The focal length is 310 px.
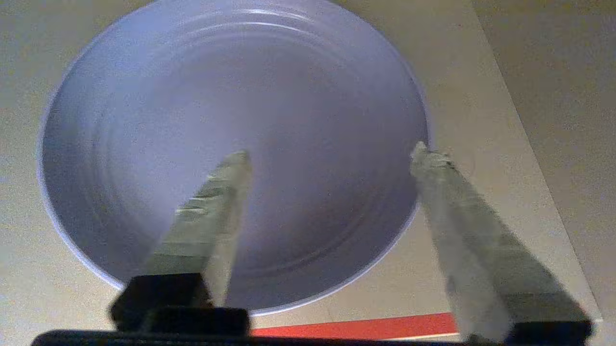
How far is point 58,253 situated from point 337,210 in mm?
153

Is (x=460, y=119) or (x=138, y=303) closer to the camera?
(x=138, y=303)

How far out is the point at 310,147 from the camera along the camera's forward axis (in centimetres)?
20.2

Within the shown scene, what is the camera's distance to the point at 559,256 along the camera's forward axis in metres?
0.168

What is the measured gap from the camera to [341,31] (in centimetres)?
21.5

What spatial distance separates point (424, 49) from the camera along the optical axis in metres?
0.235

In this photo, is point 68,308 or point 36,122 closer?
point 68,308

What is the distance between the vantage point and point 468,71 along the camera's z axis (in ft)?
0.742

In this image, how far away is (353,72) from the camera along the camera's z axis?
0.705 ft

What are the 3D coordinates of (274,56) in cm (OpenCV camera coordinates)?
(-2.4, -8.6, 22.5)

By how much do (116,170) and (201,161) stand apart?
4.8 centimetres

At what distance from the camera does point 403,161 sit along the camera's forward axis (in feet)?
0.608

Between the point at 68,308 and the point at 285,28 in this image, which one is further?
the point at 285,28

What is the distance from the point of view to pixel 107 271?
13.5 cm

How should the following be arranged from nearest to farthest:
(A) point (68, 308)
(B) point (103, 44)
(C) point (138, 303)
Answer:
(C) point (138, 303) → (A) point (68, 308) → (B) point (103, 44)

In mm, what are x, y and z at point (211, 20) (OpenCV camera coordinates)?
(-69, -111, 222)

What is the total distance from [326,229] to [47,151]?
15.4 centimetres

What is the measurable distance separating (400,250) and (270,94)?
0.132 metres

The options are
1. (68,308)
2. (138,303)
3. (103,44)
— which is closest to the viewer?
(138,303)

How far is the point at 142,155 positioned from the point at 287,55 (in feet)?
0.394

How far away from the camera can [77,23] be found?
233 mm

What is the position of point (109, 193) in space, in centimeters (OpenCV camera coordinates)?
(-11.1, 1.0, 17.2)

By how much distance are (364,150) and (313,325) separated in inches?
4.15
